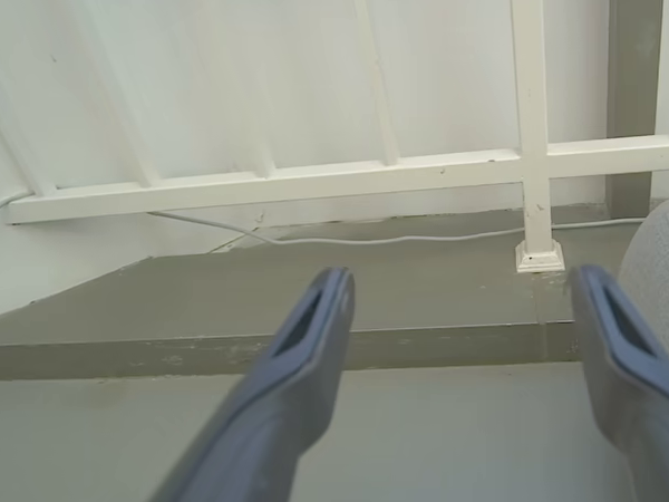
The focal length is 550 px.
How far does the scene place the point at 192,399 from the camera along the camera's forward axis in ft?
2.82

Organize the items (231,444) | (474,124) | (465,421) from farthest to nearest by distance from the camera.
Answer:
(474,124)
(465,421)
(231,444)

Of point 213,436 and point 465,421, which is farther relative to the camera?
point 465,421

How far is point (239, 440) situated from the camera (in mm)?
76

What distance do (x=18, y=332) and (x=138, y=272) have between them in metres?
0.20

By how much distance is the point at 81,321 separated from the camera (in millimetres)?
982

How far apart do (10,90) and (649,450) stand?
1.05 metres

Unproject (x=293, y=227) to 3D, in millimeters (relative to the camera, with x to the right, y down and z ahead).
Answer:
(-74, -47, 1109)

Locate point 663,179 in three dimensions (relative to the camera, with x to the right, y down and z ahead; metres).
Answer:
(0.565, -0.124, 0.853)

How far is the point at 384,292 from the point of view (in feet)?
2.75

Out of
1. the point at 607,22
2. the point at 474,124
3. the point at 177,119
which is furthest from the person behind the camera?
the point at 177,119

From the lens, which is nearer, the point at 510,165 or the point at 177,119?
the point at 510,165

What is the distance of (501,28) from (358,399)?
0.62 m

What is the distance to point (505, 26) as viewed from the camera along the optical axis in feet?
2.79

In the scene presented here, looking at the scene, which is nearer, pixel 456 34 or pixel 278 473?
pixel 278 473

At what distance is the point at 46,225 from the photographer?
1.03m

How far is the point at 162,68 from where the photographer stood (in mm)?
1060

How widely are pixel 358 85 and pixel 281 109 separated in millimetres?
158

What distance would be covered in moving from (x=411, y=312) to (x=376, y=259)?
17.0 centimetres

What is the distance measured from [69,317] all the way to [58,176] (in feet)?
0.77

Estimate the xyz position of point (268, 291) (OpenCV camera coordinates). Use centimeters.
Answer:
(-10.2, 6.6, 92.6)

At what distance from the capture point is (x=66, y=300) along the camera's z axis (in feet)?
3.48

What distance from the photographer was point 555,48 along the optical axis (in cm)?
84.9
